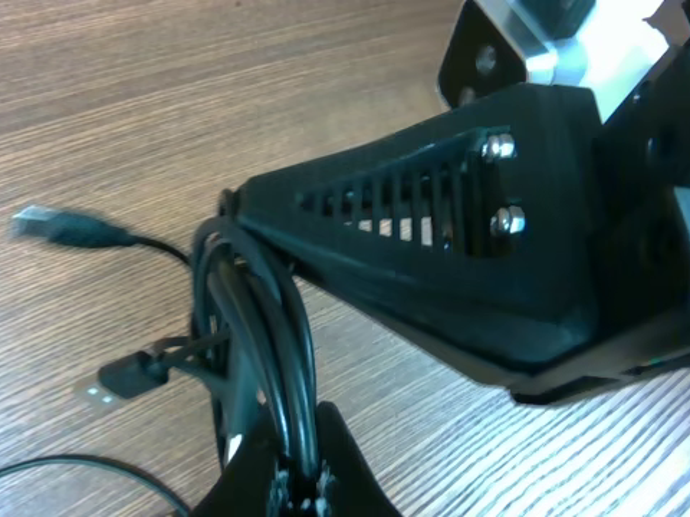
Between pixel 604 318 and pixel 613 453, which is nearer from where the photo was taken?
pixel 604 318

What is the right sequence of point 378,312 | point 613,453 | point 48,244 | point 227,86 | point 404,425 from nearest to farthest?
point 378,312 < point 48,244 < point 404,425 < point 227,86 < point 613,453

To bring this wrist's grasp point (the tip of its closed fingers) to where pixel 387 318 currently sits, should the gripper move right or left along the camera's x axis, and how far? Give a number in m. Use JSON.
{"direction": "right", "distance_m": 0.020}

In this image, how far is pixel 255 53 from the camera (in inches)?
12.64

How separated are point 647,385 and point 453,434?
0.554ft

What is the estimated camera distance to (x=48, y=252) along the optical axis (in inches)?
9.43

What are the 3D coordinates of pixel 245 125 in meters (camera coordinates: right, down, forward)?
(-0.066, -0.088, 0.303)

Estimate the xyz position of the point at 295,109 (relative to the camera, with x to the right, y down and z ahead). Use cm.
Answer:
(-3.5, -10.3, 32.0)

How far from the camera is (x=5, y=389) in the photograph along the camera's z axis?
21.5cm

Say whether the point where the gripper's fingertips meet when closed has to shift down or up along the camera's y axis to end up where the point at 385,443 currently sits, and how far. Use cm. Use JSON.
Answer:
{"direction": "down", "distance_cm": 7.5}

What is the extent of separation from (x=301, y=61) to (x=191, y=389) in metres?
0.236

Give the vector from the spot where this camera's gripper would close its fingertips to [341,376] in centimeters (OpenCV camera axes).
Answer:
(0.7, 3.7, 18.4)

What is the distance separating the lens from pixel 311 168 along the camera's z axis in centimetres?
11.7

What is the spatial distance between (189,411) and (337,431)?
19.3 cm

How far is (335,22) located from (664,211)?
328 millimetres

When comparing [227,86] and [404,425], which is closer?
[404,425]

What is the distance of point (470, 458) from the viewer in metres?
0.294

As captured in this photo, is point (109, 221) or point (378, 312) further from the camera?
point (109, 221)

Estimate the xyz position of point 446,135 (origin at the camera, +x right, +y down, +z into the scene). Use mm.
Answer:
(24, -30, 115)

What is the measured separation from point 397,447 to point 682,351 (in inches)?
8.30

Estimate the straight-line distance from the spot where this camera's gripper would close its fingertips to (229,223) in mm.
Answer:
49

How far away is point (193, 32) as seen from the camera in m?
0.308

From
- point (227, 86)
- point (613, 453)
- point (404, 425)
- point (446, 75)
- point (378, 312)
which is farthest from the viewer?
point (613, 453)

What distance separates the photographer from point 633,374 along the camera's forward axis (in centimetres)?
10.9

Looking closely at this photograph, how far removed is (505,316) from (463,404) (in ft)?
0.743

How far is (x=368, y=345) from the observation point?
29.1 cm

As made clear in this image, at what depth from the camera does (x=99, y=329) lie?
23.8cm
